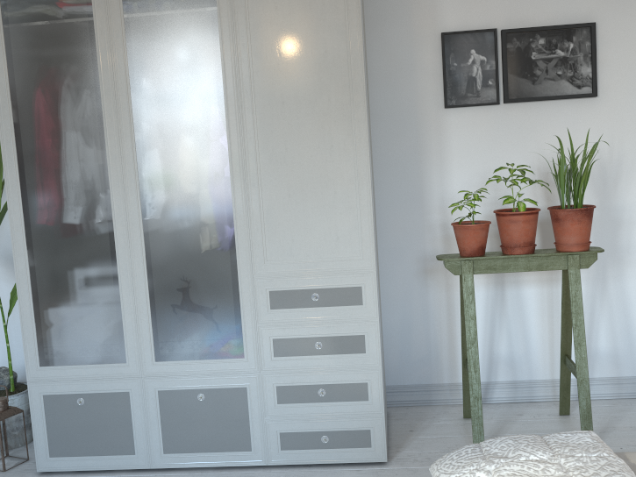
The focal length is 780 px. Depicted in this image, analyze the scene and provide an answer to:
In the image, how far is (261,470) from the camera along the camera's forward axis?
3090 millimetres

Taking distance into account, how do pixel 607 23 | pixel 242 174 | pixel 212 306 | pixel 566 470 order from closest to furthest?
pixel 566 470 → pixel 242 174 → pixel 607 23 → pixel 212 306

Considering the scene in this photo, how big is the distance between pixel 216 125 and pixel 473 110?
232 cm

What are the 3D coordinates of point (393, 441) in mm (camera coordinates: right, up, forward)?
(320, -861, 3298)

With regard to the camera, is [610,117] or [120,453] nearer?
[120,453]

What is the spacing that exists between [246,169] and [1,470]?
1646mm

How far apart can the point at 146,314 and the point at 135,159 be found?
2.00ft

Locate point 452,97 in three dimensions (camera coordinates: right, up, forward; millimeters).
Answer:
(619, 649, 3584)

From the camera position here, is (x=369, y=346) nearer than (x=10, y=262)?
Yes

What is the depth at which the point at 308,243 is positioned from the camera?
2.99 meters

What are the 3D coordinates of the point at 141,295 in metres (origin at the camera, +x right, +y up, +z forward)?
(-0.69, -0.23, 3.06)

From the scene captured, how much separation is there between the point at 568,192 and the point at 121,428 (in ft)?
6.78

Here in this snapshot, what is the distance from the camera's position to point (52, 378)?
3.14m

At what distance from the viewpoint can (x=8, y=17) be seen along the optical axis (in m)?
6.11

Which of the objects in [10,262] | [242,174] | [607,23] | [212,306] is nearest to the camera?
[242,174]

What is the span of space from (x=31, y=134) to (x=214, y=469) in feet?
12.4

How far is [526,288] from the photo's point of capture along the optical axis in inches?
145

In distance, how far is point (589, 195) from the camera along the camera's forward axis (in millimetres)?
3594

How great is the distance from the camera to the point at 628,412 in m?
3.46

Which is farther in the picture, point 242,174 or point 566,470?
point 242,174

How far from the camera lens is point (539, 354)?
3.70 m

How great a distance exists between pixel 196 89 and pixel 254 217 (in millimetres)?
2825

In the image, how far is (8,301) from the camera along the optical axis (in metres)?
3.90
